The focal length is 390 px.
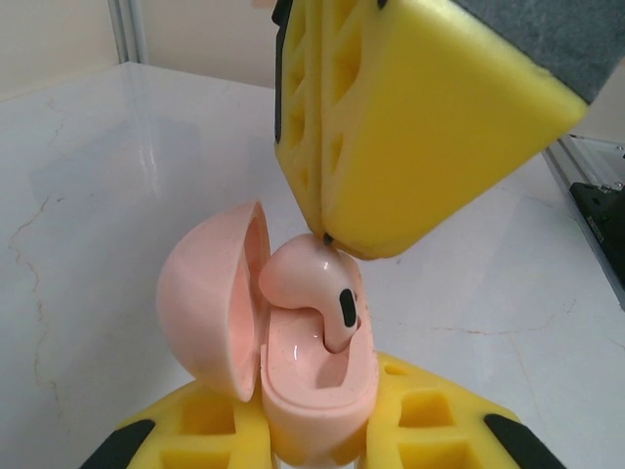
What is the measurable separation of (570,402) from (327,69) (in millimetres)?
257

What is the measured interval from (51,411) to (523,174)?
521 mm

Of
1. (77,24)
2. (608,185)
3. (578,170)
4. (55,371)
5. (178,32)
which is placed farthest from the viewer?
(178,32)

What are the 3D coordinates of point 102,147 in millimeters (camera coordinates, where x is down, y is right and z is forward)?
(-97, -235, 424)

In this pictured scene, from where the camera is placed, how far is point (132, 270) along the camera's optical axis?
278mm

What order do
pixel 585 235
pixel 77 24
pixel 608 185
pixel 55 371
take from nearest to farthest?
1. pixel 55 371
2. pixel 585 235
3. pixel 608 185
4. pixel 77 24

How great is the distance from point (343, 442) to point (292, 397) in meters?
0.012

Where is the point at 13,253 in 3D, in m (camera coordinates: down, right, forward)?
(0.014, -0.220, 0.279)

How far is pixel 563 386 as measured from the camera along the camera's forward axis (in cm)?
23.7

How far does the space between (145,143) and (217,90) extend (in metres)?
0.218

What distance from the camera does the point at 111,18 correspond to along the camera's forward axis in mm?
683

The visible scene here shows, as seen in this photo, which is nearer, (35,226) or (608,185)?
(35,226)

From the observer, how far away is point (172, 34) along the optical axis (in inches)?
27.70

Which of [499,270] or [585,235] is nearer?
[499,270]

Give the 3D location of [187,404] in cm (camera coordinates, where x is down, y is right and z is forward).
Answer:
(2.9, -2.2, 6.6)

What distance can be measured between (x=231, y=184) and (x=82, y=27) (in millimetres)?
484

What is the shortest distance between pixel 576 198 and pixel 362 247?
0.478 metres

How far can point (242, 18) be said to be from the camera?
0.658 m

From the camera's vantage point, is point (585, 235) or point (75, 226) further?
point (585, 235)

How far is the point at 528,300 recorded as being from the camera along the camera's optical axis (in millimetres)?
296

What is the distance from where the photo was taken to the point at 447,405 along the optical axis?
6.4cm

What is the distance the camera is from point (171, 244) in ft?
1.001

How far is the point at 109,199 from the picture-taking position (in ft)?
1.133
